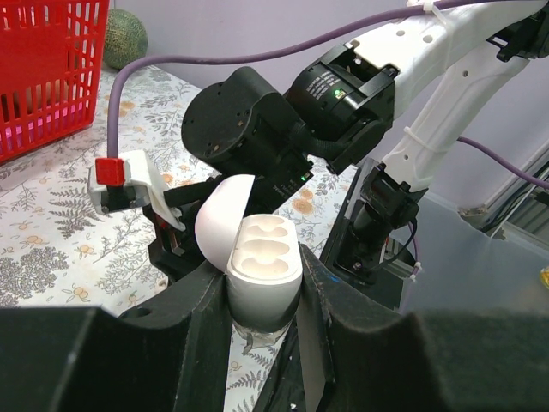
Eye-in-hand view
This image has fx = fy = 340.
If I'm looking through this camera, how far away is the charging case, in millimetres? (Use "unknown" if it's out of view.)
Answer: 105
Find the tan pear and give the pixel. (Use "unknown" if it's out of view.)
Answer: unknown
Depth estimate for pixel <213, 358>, please. (in millimetres)
Answer: 79
